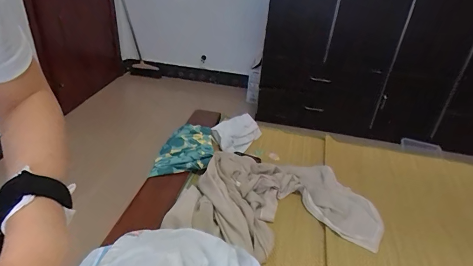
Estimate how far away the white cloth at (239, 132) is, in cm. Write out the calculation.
Edge pixels: (219, 144), (256, 122)
Physical size ≈ 16.9 cm
Size in pixels = √((256 - 219)² + (144 - 122)²) = 43 px
Focal length ≈ 320 px
Distance = focal length × physical size / size in pixels = 320 × 16.9 / 43 = 125.8 cm
